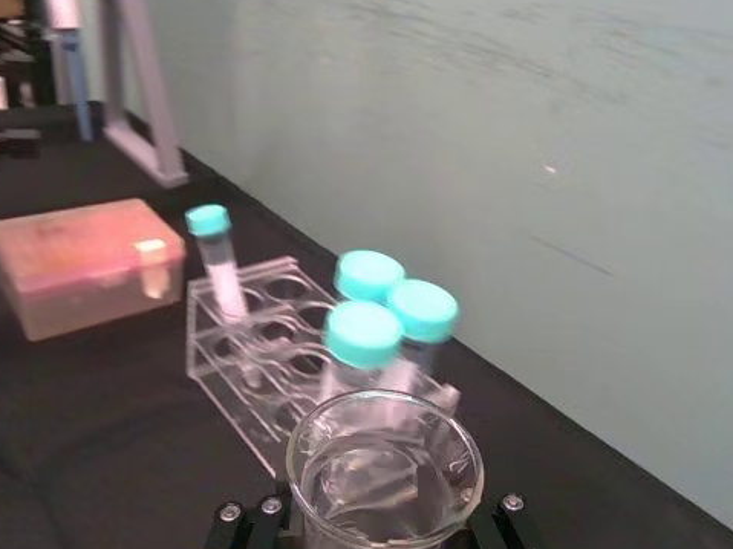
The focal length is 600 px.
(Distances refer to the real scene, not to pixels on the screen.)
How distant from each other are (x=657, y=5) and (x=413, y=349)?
0.466m

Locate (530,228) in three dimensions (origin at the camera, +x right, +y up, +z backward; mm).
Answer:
(198, 56, -737)

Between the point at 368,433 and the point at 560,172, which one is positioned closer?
the point at 368,433

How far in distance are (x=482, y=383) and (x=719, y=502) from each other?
0.410 m

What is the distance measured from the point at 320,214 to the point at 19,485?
759mm

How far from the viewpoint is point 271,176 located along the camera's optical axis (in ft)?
3.625

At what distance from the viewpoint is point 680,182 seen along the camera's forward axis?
59.8cm

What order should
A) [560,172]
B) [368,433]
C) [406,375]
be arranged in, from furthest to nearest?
[560,172]
[406,375]
[368,433]

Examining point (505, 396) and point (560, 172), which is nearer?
point (505, 396)

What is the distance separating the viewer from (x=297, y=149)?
1023mm

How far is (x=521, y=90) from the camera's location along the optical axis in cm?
69.1

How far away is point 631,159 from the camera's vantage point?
2.053 feet

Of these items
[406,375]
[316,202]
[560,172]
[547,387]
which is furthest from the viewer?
[316,202]

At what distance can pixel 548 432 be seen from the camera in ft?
1.357

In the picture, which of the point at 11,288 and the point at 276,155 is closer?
the point at 11,288

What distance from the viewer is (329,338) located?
0.898ft

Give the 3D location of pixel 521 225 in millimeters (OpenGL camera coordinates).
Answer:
(189, 61, -747)

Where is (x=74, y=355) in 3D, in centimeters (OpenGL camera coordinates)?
(-19.7, -5.5, -39.9)

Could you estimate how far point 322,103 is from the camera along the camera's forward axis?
3.095ft

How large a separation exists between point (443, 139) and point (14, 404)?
59.6cm

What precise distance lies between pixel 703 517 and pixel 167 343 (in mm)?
359

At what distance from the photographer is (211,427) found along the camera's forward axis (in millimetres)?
366

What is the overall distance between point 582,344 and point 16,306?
602 millimetres
